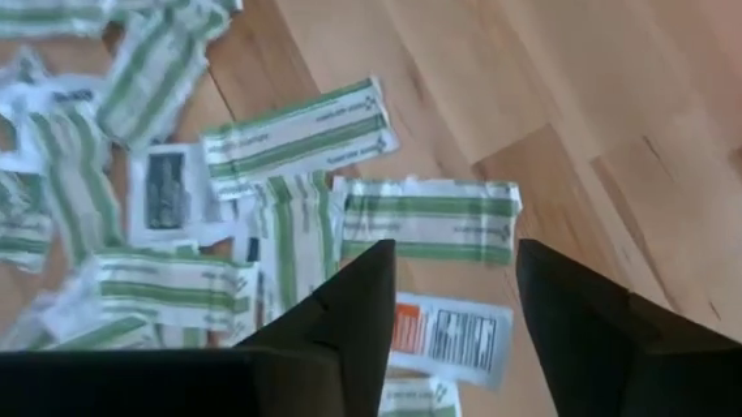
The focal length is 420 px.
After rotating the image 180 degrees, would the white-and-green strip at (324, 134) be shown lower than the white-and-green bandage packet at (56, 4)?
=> no
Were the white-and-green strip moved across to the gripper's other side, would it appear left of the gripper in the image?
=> no
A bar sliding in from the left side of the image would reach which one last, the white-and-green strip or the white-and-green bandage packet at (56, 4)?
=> the white-and-green strip
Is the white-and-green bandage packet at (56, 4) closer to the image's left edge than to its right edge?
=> yes
